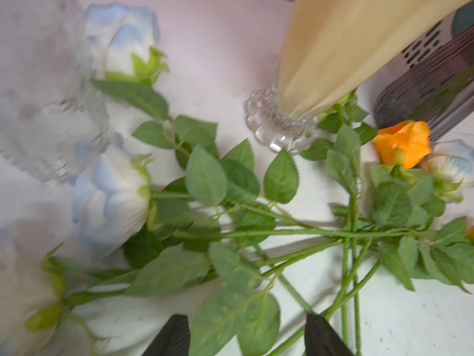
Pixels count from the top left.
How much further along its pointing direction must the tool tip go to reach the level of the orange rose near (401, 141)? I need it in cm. 24.5
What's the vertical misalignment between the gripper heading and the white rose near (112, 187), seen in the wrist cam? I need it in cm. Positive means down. -1.2
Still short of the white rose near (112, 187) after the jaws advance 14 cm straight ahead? Nope
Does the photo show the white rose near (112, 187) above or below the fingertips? Above
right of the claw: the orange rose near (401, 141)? Yep
